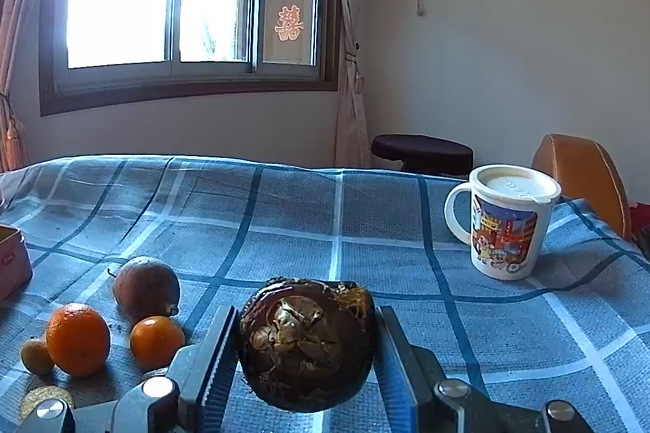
Query: Verify: width of the dark wrinkled round fruit @ (306, 347) > 0.02 m? Yes or no?
Result: yes
Query: Is the dark wrinkled round fruit @ (306, 347) or is the mug the farther one from the camera? Answer in a sentence.
Result: Of the pair the dark wrinkled round fruit @ (306, 347) and the mug, the one farther out is the mug.
